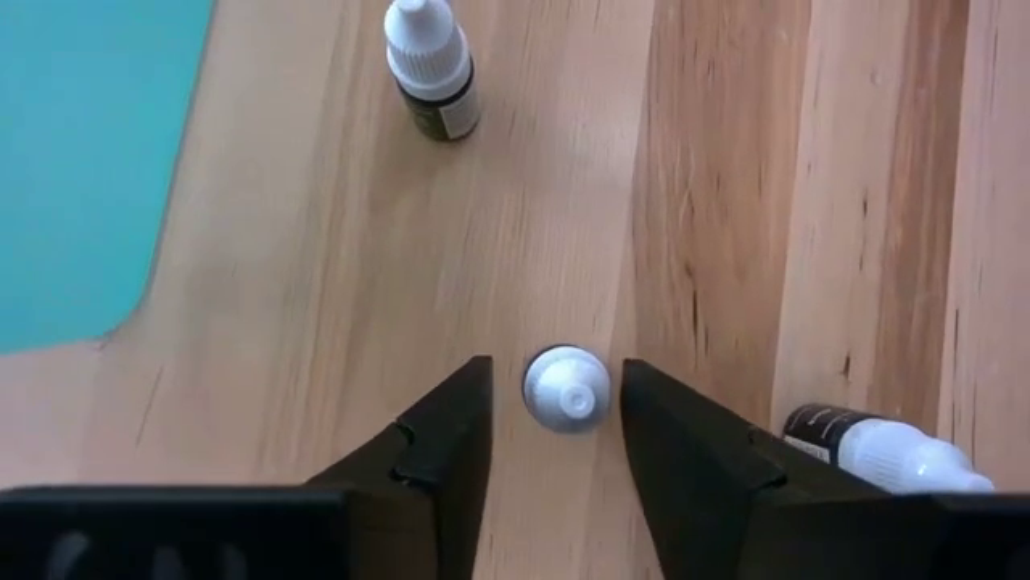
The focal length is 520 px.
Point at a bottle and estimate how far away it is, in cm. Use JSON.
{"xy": [427, 47], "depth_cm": 10.4}
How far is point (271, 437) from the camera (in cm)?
13.4
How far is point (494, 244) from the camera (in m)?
0.139
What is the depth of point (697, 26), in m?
0.144
